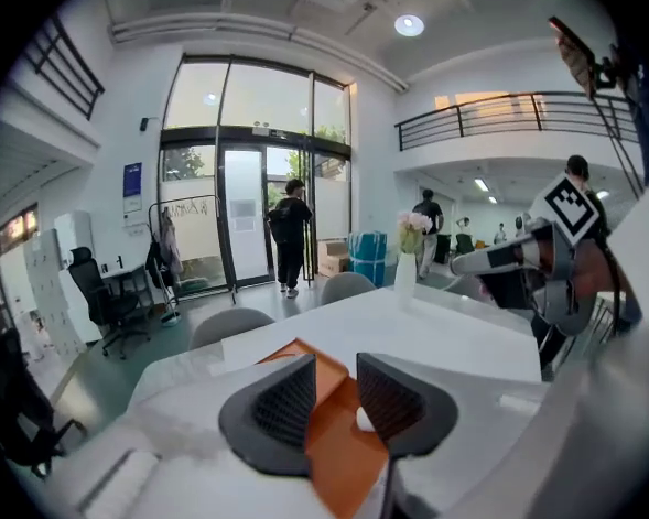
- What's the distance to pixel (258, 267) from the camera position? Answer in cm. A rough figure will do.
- About 276 centimetres from the camera.
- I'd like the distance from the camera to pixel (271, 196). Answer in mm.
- I'd say 2652 millimetres.
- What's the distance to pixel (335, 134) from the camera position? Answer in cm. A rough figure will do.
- Somewhere near 297 centimetres.
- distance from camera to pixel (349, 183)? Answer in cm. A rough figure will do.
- Roughly 334 centimetres from the viewpoint.
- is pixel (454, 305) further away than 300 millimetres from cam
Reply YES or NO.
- YES.
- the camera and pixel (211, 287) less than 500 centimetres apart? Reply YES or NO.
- YES.
